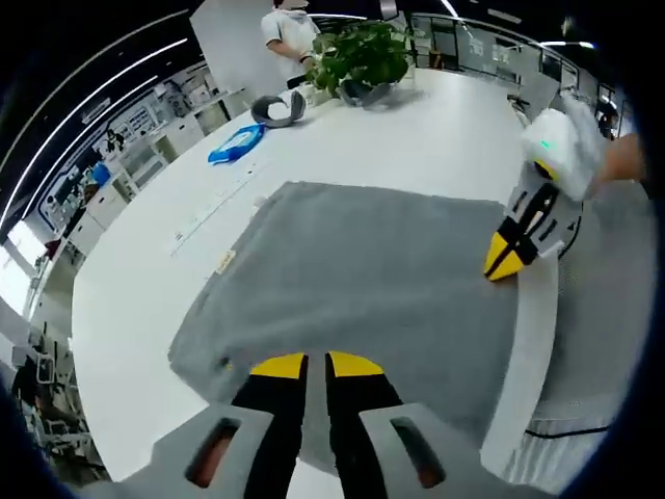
the spot at 198,244 z distance from camera = 33 centimetres
distance camera to the blue packet at 237,142 = 52 centimetres
measured distance the blue packet at 237,142 to the grey towel at 364,281 = 53 centimetres
the grey towel at 364,281 camera distance = 23 centimetres
lens-to-spot at 249,83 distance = 225 centimetres
est. distance the spot at 321,367 to the spot at 189,160 = 80 centimetres
closest to lens, the spot at 253,304 or the spot at 189,160 = the spot at 253,304
